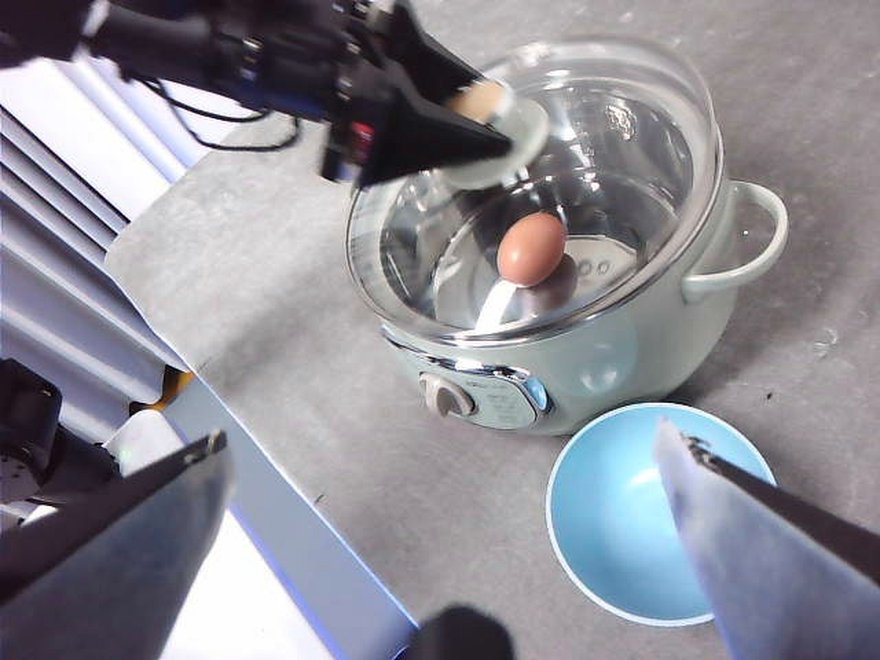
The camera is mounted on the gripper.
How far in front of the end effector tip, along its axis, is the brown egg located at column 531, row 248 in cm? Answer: 30.2
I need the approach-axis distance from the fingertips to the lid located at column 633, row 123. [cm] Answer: 32.3
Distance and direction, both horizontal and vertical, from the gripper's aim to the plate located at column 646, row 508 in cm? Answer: right 12.0 and down 16.8
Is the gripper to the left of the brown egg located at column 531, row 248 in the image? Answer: yes
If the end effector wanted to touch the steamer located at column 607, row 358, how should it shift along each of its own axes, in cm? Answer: right 8.8, down 6.9 and forward 20.2
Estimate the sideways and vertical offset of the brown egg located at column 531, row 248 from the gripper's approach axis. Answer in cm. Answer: right 5.6 and down 3.0
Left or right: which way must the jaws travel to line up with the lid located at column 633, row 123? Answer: right
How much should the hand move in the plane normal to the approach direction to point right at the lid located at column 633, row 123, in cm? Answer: right 12.3 and up 5.0
